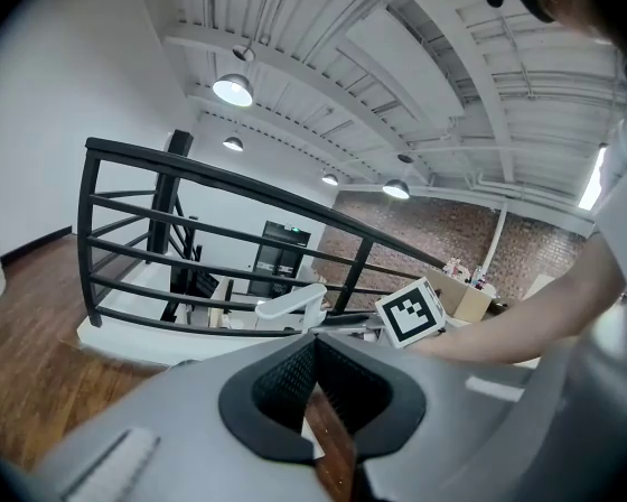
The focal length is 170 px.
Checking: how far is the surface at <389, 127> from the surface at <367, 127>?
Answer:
0.52 meters
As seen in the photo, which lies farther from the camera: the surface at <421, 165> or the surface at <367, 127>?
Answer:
The surface at <421, 165>
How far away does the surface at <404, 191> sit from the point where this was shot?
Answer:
2.78 meters
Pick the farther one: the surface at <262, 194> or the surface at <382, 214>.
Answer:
The surface at <382, 214>
